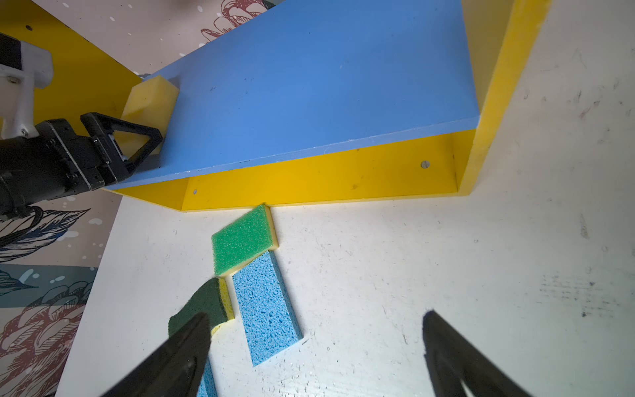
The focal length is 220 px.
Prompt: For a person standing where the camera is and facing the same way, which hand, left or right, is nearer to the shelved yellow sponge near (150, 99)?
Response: left

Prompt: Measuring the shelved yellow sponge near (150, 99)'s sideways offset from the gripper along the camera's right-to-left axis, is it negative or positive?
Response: positive

